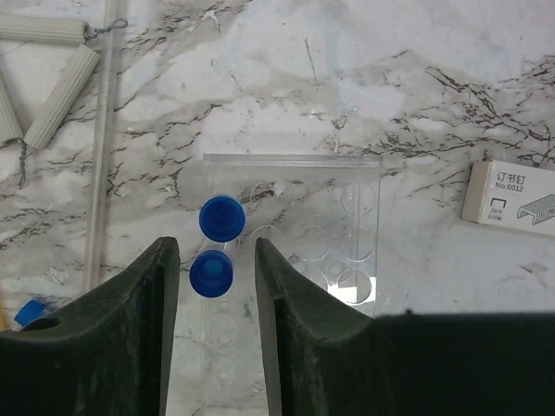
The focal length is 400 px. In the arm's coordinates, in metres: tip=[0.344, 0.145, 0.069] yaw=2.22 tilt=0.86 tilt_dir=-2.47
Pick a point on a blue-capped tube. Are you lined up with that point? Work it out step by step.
Blue-capped tube: at (212, 273)
Where the gripper would land if it went straight down: (216, 247)
Error right in the picture ~ 0.000 m
Error up in the picture ~ -0.003 m
Picture right, in the arm's axes = (cos(yaw), sin(yaw)) = (cos(2.22), sin(2.22)) = (-0.605, 0.797)
Picture up, in the arm's axes = (-sin(yaw), cos(yaw)) = (-0.797, -0.605)
Move = error right * picture right + error up * picture up = 0.000 * (-0.605, 0.797) + (-0.003) * (-0.797, -0.605) = (0.002, 0.002) m
New position = tip + move = (0.344, 0.145) + (0.002, 0.002) = (0.346, 0.147) m
Distance to move = sqrt(0.002**2 + 0.002**2) = 0.003 m
Lined up (within 0.02 m)? 0.003 < 0.02, so yes
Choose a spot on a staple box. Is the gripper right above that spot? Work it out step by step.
Staple box: at (533, 200)
Where the gripper would land if it went straight down: (216, 247)
Error right in the picture ~ 0.145 m
Error up in the picture ~ 0.016 m
Picture right, in the arm's axes = (cos(yaw), sin(yaw)) = (cos(2.22), sin(2.22)) = (-0.605, 0.797)
Picture up, in the arm's axes = (-sin(yaw), cos(yaw)) = (-0.797, -0.605)
Move = error right * picture right + error up * picture up = 0.145 * (-0.605, 0.797) + 0.016 * (-0.797, -0.605) = (-0.100, 0.106) m
New position = tip + move = (0.344, 0.145) + (-0.100, 0.106) = (0.244, 0.251) m
Distance to move = sqrt((-0.100)**2 + 0.106**2) = 0.146 m
Lined up (within 0.02 m)? 0.146 >= 0.02, so no
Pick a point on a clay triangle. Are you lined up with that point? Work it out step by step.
Clay triangle: at (20, 82)
Where the gripper would land if it went straight down: (216, 247)
Error right in the picture ~ -0.101 m
Error up in the picture ~ 0.075 m
Picture right, in the arm's axes = (cos(yaw), sin(yaw)) = (cos(2.22), sin(2.22)) = (-0.605, 0.797)
Picture up, in the arm's axes = (-sin(yaw), cos(yaw)) = (-0.797, -0.605)
Move = error right * picture right + error up * picture up = -0.101 * (-0.605, 0.797) + 0.075 * (-0.797, -0.605) = (0.001, -0.126) m
New position = tip + move = (0.344, 0.145) + (0.001, -0.126) = (0.345, 0.019) m
Distance to move = sqrt(0.001**2 + (-0.126)**2) = 0.126 m
Lined up (within 0.02 m)? 0.126 >= 0.02, so no
